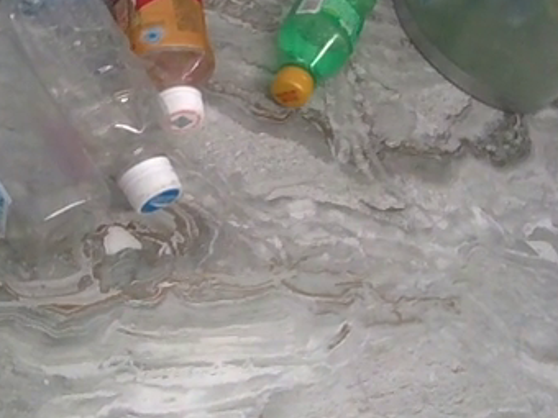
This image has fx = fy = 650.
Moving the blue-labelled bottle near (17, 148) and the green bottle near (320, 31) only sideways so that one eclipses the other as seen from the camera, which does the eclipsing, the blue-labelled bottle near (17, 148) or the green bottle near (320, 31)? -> The blue-labelled bottle.
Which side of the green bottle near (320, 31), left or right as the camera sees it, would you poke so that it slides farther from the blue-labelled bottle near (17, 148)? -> Left.
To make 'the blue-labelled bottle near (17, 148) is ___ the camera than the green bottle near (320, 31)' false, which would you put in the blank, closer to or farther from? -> Farther from.
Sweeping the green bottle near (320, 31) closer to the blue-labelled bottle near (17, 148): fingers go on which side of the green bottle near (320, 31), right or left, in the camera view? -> Right.
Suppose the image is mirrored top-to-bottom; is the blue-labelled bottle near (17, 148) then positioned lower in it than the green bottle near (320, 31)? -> No.
